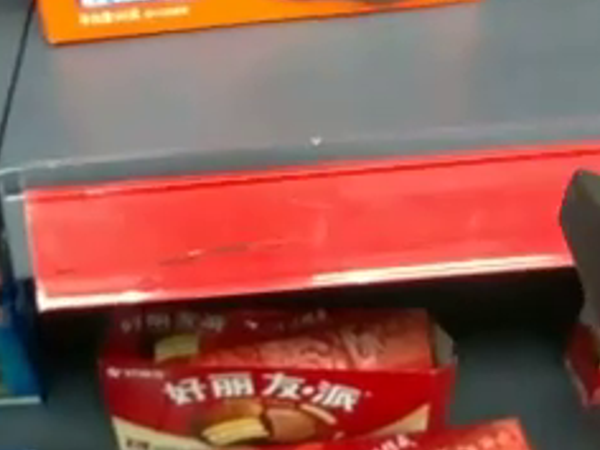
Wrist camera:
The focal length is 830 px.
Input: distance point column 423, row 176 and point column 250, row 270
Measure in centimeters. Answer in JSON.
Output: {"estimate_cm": 6.5}
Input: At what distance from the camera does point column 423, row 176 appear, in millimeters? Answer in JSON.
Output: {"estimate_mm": 278}
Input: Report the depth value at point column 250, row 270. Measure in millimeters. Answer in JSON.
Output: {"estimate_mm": 280}
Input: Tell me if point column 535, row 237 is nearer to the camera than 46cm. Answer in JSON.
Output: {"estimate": true}
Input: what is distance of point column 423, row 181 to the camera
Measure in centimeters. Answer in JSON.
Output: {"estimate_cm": 27.8}
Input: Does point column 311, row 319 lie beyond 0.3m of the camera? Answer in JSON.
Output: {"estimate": true}
